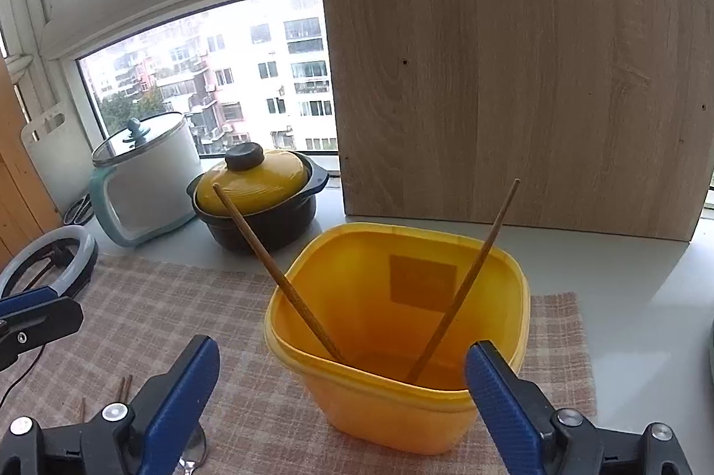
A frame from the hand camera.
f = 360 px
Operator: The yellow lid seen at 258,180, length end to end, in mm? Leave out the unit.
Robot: 142
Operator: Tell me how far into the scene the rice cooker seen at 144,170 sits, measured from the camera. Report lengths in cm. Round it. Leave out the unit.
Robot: 46
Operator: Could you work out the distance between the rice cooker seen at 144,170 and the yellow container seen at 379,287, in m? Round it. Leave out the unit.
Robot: 0.38
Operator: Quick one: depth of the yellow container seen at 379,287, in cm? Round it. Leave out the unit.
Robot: 28
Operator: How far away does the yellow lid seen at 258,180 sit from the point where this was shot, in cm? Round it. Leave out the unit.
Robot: 42
